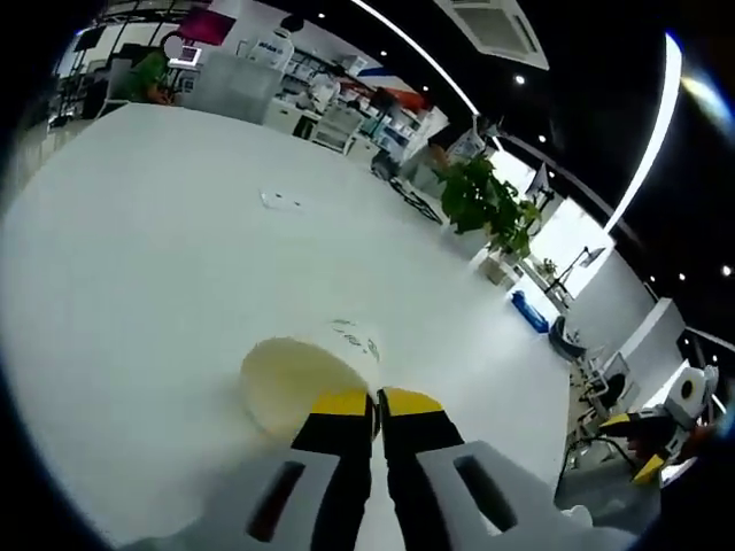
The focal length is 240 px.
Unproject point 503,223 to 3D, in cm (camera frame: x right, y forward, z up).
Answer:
(38.7, 64.1, 15.8)

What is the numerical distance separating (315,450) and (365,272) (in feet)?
0.915

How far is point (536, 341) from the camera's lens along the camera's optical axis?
1.851ft

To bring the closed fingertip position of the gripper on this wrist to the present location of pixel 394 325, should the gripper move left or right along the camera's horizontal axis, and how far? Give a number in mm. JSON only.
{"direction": "right", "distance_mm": 27}

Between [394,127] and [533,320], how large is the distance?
17.709 ft

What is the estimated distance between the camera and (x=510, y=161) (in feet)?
16.316

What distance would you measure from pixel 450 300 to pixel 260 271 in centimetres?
32.9

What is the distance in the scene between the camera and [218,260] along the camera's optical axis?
0.658ft

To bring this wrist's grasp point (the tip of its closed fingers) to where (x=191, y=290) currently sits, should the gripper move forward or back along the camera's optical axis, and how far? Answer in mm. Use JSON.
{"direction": "forward", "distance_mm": 35}

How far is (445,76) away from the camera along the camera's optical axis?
313.8 centimetres

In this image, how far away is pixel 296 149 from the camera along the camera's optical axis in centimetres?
65.5

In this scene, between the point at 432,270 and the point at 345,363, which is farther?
the point at 432,270

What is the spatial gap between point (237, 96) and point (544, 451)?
5.548 ft

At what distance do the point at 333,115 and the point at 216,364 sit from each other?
9.738 ft

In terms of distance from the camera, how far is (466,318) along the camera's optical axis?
40.7 centimetres

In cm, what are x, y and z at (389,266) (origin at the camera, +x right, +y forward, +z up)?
(2.6, 39.0, 1.5)

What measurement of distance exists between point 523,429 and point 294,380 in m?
0.335

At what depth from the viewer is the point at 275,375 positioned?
107mm

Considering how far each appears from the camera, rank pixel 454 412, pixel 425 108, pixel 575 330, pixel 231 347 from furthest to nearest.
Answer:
pixel 425 108 → pixel 575 330 → pixel 454 412 → pixel 231 347

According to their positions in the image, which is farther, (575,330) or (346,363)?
(575,330)

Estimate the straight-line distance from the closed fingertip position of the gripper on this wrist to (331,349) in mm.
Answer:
33

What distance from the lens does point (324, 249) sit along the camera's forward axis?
12.61 inches

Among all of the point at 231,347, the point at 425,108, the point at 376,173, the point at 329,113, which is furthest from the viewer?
the point at 425,108

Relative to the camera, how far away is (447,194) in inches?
28.52

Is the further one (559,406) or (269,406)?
(559,406)

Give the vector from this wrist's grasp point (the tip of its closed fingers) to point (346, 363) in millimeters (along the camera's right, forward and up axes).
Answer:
(-9, -24, 13)

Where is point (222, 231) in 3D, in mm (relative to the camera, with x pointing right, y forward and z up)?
(-169, 230, 50)
